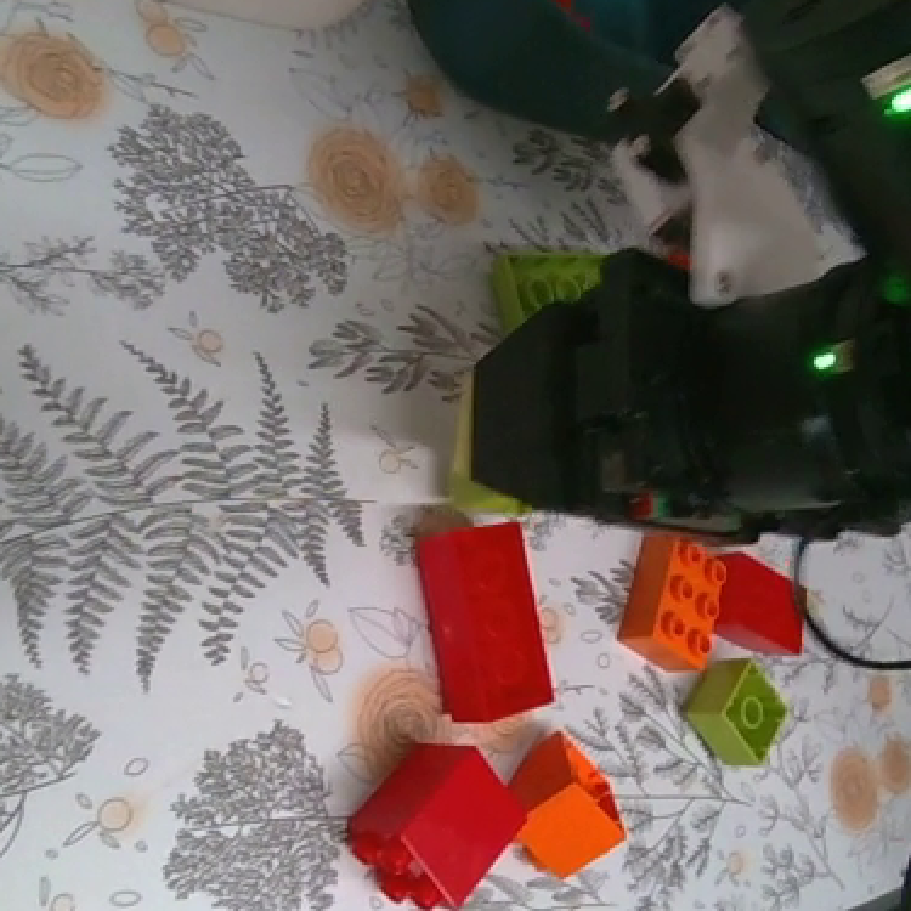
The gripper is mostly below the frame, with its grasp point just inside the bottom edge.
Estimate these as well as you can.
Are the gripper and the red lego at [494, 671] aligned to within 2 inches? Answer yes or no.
no

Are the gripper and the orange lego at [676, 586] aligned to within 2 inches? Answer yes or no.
no

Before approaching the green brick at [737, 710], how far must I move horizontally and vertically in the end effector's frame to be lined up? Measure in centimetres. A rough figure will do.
You'd move 13 centimetres right and 16 centimetres down.

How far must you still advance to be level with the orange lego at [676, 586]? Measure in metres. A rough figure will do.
Estimated 0.26 metres.

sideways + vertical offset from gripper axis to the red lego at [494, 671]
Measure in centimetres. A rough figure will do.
Move the gripper 2 centimetres right and 11 centimetres down.

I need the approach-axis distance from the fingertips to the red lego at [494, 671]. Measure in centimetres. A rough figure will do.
Approx. 19 centimetres.

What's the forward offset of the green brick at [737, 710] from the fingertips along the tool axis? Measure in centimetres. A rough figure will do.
About 25 centimetres.

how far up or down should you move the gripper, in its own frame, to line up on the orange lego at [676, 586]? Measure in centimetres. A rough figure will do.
It's 11 centimetres down.

